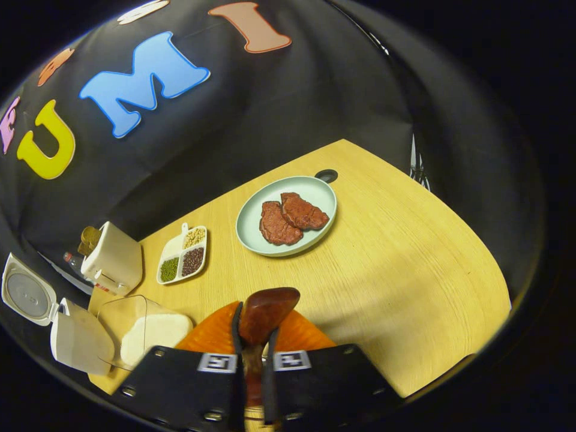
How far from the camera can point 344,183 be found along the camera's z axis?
1.228ft

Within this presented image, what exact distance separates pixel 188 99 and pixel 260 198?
35.1 centimetres

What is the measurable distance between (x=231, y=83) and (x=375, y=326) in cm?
61.3

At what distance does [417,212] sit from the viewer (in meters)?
0.27

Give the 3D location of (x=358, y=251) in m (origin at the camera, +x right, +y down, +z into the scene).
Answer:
(0.103, 0.056, 0.265)

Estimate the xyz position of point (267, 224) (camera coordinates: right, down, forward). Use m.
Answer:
(-0.035, 0.018, 0.344)

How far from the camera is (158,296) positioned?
0.34 metres

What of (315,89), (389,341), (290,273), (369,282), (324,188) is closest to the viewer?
(389,341)

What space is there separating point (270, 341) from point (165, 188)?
0.56 m

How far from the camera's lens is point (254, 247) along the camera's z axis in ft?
1.06

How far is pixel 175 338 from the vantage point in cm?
21.2

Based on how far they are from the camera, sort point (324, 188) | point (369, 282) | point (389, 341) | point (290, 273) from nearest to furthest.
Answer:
point (389, 341)
point (369, 282)
point (290, 273)
point (324, 188)

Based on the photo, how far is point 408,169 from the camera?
2.133 feet

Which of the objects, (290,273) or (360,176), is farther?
(360,176)

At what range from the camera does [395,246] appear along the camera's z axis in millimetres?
245

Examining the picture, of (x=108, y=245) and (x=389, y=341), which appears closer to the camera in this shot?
(x=389, y=341)

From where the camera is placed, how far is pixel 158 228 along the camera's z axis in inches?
21.83

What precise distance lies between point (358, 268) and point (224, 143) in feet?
1.50

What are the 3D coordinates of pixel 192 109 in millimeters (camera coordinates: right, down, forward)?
(-228, -314, 381)

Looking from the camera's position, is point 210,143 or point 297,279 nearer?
point 297,279

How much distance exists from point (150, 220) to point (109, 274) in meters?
0.27

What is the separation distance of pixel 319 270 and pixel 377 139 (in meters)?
0.54

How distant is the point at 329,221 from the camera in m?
0.29
